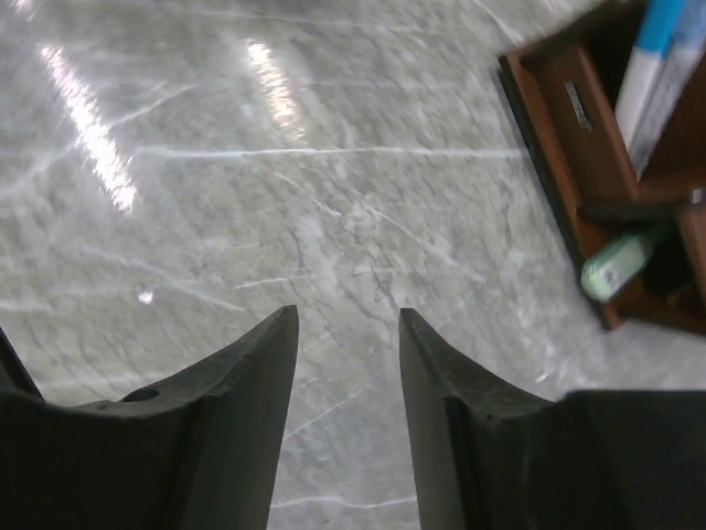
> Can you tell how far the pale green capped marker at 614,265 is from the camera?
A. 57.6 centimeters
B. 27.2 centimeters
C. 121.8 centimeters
B
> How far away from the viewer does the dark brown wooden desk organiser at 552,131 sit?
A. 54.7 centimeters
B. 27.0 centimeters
B
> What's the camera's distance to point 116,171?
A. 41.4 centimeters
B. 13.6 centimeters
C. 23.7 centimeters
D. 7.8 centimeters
C
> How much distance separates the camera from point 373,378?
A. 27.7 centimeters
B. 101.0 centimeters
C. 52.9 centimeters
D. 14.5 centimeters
A
